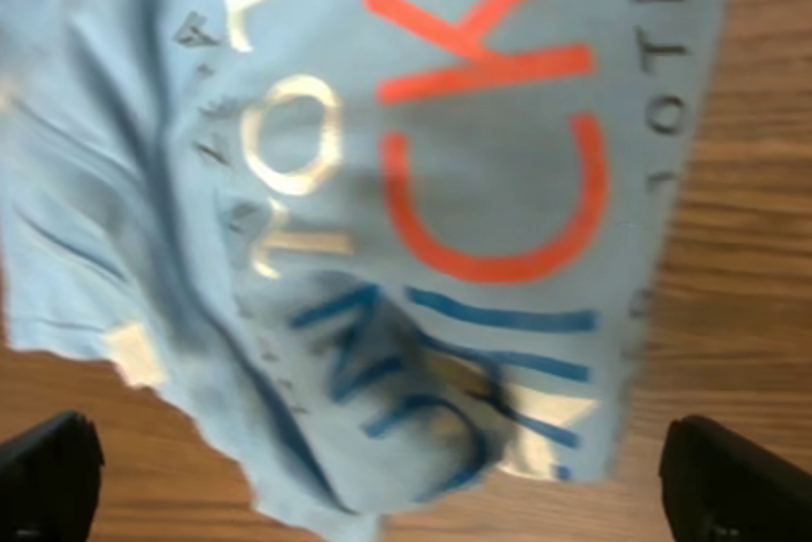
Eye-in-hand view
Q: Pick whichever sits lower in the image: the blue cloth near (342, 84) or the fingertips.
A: the fingertips
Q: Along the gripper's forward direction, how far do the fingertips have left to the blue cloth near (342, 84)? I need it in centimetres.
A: about 11 centimetres
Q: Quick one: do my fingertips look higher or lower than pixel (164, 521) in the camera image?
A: higher
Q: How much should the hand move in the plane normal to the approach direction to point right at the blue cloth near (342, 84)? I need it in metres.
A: left 0.01 metres and up 0.03 metres
